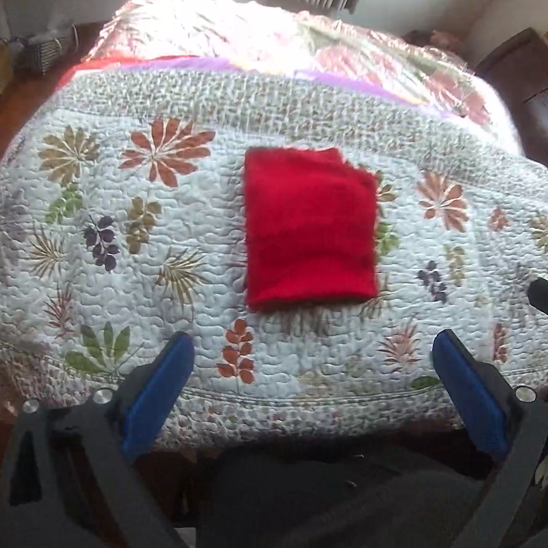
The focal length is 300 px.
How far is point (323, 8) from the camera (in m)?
1.453
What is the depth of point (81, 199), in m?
0.404
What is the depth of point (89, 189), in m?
0.411
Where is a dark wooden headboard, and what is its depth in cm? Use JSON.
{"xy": [535, 102], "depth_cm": 110.3}
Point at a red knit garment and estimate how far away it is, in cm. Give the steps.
Location: (312, 207)
Endpoints: (246, 229), (374, 226)
Apparent size = √((374 − 246)² + (229 − 226)²) = 128 px
True size ≈ 22.1 cm
Distance from the camera = focal length × true size ÷ apparent size = 300 × 22.1 ÷ 128 = 51.8 cm
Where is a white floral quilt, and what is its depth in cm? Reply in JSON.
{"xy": [107, 242], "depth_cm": 39.7}
